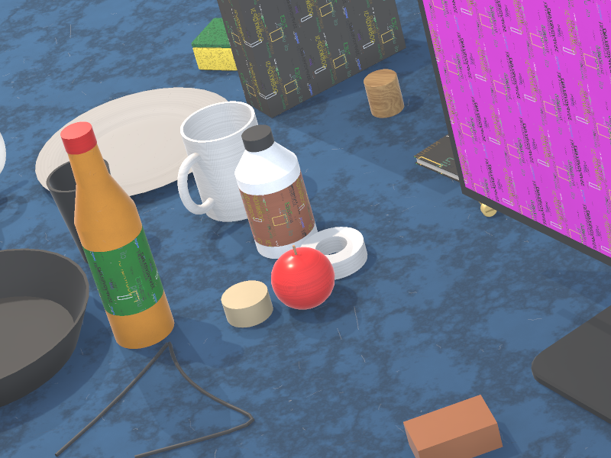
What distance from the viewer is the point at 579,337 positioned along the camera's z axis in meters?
1.804

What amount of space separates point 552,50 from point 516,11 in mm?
46

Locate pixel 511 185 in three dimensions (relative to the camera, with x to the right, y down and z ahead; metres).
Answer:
(0.183, -0.038, 1.815)

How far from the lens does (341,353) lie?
1.887 metres

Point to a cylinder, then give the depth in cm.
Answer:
[383,93], 221.4 cm

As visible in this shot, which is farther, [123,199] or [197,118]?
[197,118]

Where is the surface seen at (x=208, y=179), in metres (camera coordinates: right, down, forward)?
(-0.100, -0.051, 2.104)

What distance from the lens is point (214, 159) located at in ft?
6.842

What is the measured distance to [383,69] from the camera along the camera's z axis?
2237mm

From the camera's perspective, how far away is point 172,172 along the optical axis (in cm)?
222.0

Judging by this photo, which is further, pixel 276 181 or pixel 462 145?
pixel 276 181

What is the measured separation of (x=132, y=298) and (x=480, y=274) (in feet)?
1.085

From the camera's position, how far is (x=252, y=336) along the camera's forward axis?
194.4 centimetres

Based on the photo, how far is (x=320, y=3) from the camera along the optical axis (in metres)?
2.270

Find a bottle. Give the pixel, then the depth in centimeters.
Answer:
(115, 246), 190.9 centimeters

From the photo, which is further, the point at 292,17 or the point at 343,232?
the point at 292,17

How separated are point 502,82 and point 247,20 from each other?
1.797 ft

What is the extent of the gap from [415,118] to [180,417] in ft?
1.684

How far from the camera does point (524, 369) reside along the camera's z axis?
1802 mm
